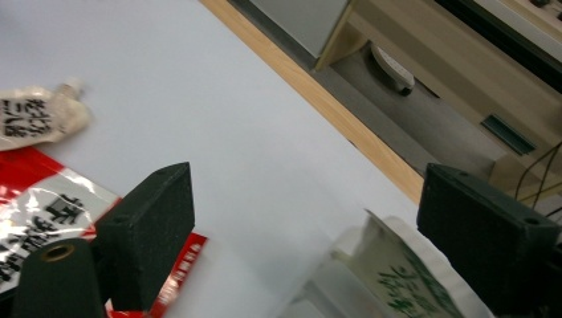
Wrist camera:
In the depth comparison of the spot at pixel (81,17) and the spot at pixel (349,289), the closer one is the spot at pixel (349,289).
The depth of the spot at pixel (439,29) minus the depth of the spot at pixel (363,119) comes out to -35.6 centimeters.
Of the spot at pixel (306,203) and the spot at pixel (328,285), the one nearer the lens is the spot at pixel (328,285).
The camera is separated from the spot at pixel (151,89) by 37.4 centimeters.
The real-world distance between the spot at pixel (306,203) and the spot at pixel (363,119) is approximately 127.5 centimeters.
